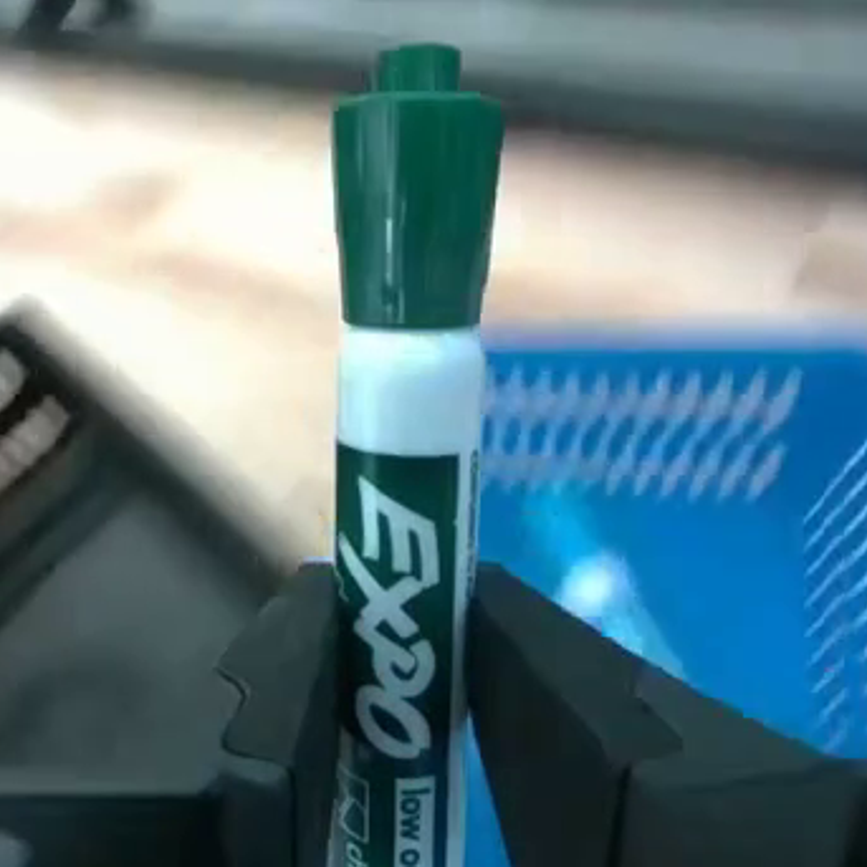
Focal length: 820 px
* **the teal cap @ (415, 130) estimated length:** 28 millimeters
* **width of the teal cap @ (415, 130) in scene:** 16 millimeters
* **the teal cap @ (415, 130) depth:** 78 millimeters
